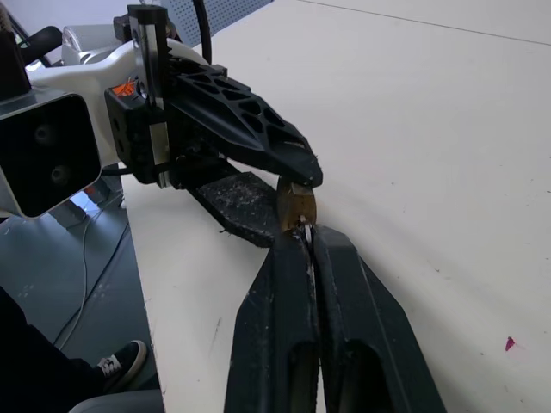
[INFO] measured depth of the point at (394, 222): 20.9 cm
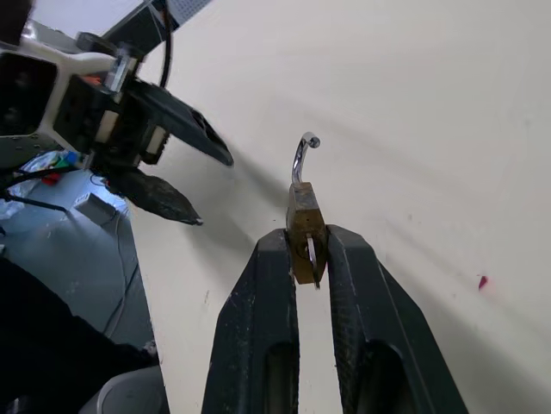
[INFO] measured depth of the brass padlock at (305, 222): 9.5 cm
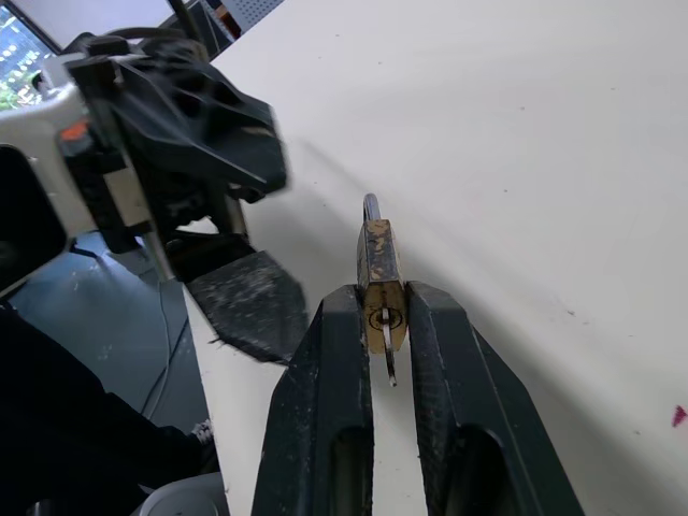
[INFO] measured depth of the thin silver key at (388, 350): 9.6 cm
